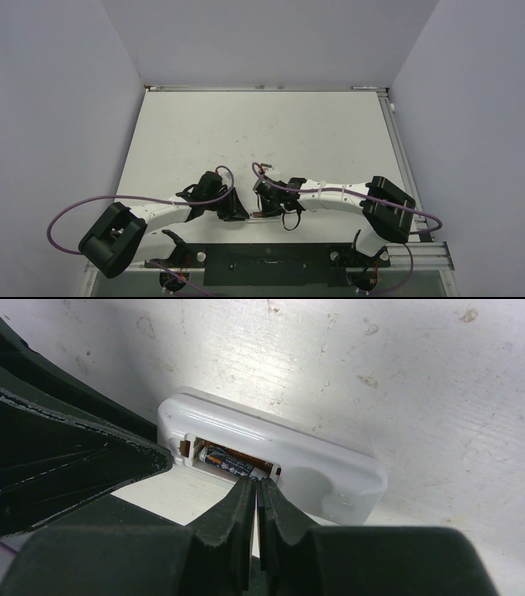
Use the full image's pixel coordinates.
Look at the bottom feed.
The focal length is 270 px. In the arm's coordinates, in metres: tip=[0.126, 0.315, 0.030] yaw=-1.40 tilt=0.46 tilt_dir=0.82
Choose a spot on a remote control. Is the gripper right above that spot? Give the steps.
Remote control: at (272, 456)
Where the gripper would land: (255, 480)
Gap right in the image: about 0.009 m
Gap up in the image: about 0.015 m
Image right, in the arm's axes = (cos(yaw), sin(yaw)) = (cos(-1.40), sin(-1.40)) = (0.170, -0.985)
Image up, in the arm's axes = (-sin(yaw), cos(yaw)) = (0.985, 0.170)
Move = gap right * image right + gap up * image up = 0.009 * (0.170, -0.985) + 0.015 * (0.985, 0.170) = (0.016, -0.006) m
Target = tip + move = (0.126, 0.315) + (0.016, -0.006) = (0.142, 0.309) m
Distance to move = sqrt(0.016^2 + (-0.006)^2) = 0.017 m
Lined up (within 0.02 m)? 0.017 < 0.02, so yes
